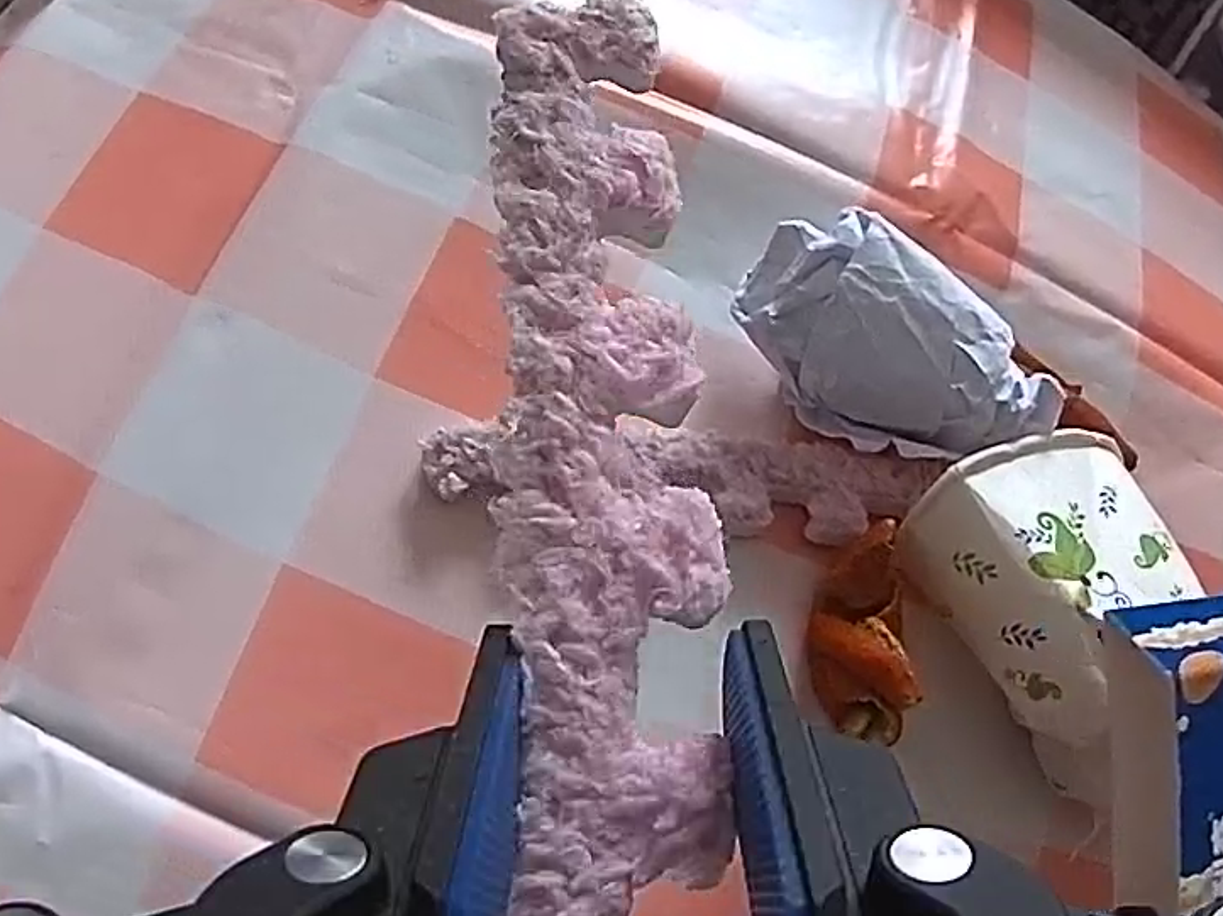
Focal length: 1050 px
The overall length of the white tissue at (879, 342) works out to 3.2 in.
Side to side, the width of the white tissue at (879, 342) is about 2.2 in.
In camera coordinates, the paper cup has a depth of 9.9 in.
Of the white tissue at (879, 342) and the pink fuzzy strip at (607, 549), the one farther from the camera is the white tissue.
